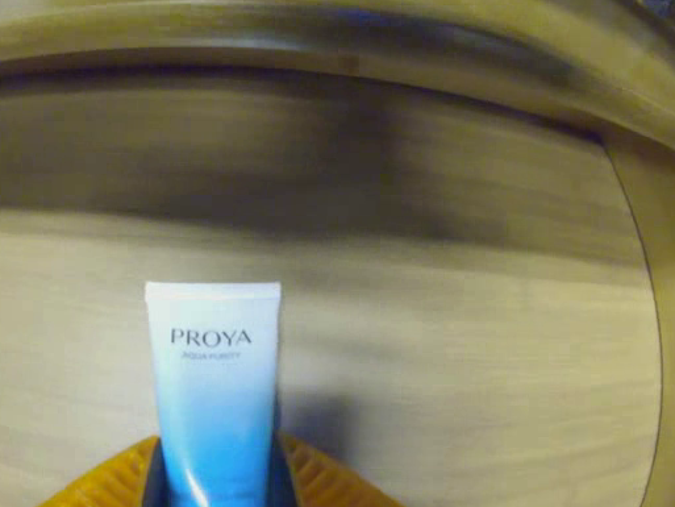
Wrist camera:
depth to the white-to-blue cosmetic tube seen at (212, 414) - 4.1 inches
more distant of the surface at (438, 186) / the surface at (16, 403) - The surface at (438, 186)
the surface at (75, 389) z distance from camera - 5.1 inches
